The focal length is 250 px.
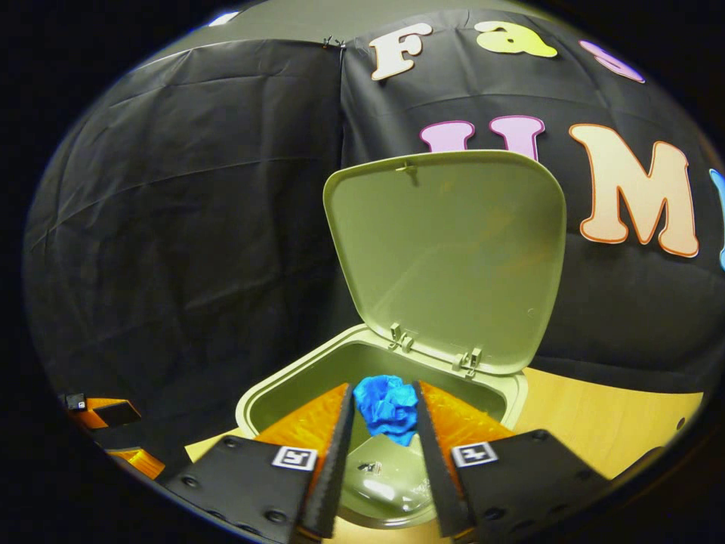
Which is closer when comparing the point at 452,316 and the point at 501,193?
the point at 501,193

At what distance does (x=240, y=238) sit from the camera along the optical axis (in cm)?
70.4

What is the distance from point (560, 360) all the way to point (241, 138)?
4.100 ft

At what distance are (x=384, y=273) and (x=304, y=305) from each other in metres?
0.709

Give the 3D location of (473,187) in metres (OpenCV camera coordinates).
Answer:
(0.060, -0.054, 0.121)

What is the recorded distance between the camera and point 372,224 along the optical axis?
0.192 metres

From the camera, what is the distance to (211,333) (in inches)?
25.90

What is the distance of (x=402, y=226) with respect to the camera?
173 mm

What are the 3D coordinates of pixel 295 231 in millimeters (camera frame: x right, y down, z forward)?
(-227, -160, 821)

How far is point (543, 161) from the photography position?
0.376 meters

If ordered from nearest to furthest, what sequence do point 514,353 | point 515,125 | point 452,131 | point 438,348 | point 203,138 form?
point 514,353 < point 438,348 < point 515,125 < point 452,131 < point 203,138

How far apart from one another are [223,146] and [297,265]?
0.548 metres

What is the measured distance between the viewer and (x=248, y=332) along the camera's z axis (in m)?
0.737

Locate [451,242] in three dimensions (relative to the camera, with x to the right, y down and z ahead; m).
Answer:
(0.056, -0.023, 0.151)

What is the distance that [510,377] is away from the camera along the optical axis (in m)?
0.159

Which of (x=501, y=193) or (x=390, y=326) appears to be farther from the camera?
(x=390, y=326)

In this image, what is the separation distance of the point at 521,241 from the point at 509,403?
5.14 inches

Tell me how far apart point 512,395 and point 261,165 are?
2.874 feet

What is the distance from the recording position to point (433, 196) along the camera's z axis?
14.2 cm

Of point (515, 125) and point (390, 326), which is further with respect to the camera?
point (515, 125)

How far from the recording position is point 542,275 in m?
0.115

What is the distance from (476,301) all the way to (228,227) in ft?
2.417

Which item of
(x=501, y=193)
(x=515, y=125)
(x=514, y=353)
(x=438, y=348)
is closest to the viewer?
(x=501, y=193)
